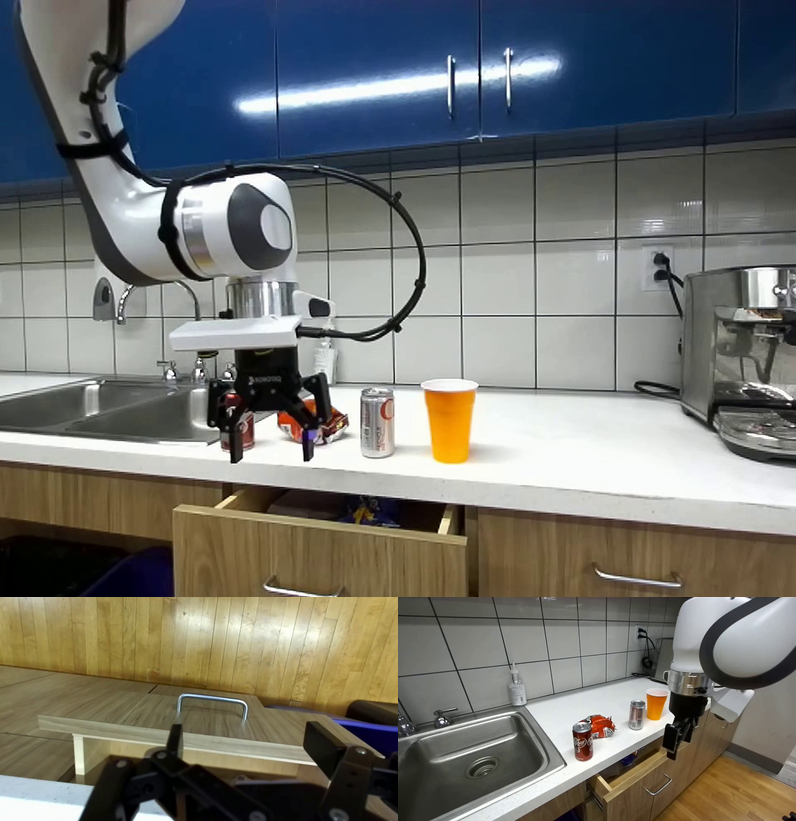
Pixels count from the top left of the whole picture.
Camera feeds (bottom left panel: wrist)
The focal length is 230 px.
Relative to the camera, the point at (242, 685) sits at a depth of 1112 millimeters.
As the crow flies, the point at (11, 661) to the point at (289, 654) is 1317 millimeters.
Relative to the camera, the point at (275, 638) sits at a depth of 1032 millimeters.
The point at (93, 771) sits 362 millimeters from the camera.
